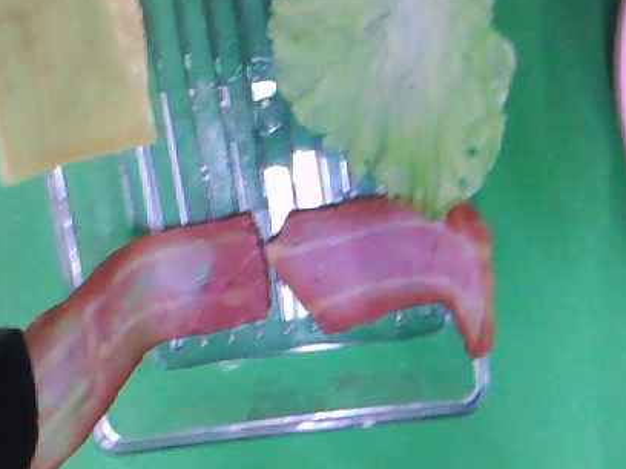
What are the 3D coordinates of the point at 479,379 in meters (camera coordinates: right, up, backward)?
(0.056, -0.048, -0.256)

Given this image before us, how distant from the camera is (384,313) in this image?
0.955 feet

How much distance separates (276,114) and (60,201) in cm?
8.9

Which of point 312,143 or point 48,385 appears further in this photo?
point 312,143

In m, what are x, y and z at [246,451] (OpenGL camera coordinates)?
(-0.027, -0.088, -0.317)

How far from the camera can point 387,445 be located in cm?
31.2

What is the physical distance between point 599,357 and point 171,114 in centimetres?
18.9

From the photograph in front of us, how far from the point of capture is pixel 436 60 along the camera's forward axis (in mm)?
216

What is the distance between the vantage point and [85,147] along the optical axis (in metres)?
0.253

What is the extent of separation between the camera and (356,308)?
292 mm

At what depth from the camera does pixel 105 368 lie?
0.264m

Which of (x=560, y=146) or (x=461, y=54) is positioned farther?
(x=560, y=146)

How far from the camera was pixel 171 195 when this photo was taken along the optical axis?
0.292 m

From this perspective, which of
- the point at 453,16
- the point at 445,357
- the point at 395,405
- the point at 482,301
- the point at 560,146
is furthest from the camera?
the point at 445,357

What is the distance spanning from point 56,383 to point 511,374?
168mm

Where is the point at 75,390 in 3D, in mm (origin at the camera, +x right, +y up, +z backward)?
(-74, -48, -246)

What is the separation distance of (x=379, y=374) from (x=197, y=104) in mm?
127

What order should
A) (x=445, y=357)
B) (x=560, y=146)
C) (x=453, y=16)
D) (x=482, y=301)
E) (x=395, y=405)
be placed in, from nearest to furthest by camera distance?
(x=453, y=16) → (x=482, y=301) → (x=395, y=405) → (x=560, y=146) → (x=445, y=357)

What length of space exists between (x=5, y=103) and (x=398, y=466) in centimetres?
20.4

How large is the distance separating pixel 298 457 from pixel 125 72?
0.167 meters

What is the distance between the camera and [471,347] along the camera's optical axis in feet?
0.759

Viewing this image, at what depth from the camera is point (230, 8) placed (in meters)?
0.273

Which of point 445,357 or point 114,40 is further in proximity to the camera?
point 445,357
